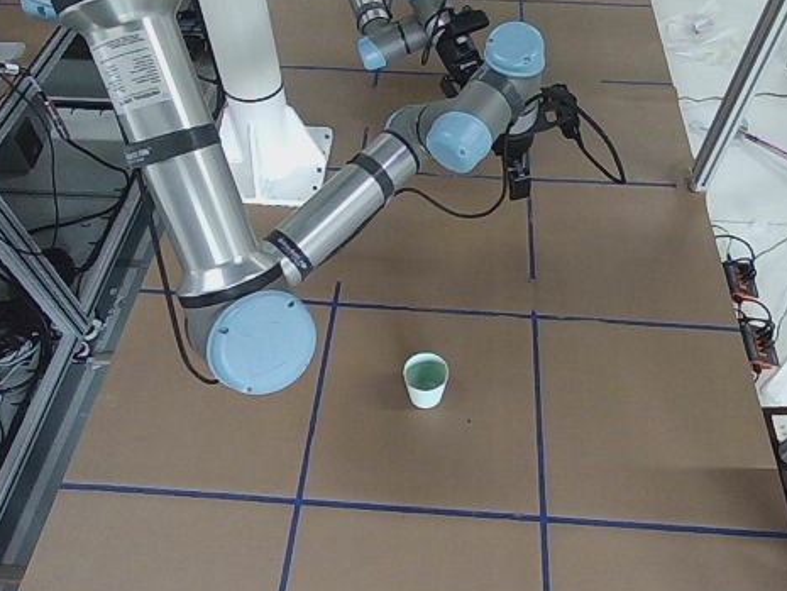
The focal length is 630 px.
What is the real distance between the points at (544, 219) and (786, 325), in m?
0.568
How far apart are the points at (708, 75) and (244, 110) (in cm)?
140.8
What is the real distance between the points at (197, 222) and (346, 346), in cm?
59.0
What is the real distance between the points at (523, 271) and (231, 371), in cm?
79.3
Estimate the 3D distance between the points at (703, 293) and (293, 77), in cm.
118.2
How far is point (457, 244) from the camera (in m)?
1.353
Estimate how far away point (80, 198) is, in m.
2.454
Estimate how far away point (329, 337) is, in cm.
120.7
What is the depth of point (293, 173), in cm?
145.2
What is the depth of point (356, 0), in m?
1.461
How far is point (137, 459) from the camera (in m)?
1.067
